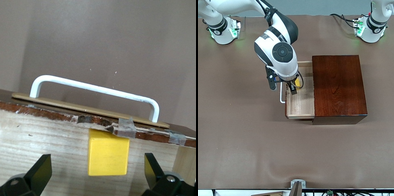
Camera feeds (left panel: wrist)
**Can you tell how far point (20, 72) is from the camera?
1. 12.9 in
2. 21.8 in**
1

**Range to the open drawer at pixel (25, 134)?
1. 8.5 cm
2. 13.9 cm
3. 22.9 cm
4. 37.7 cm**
3

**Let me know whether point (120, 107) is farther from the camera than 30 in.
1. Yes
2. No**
2

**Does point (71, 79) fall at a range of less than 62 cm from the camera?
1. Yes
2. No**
1

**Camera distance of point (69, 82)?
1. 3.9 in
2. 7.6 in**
2

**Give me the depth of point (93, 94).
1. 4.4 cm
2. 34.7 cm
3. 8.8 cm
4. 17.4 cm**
2

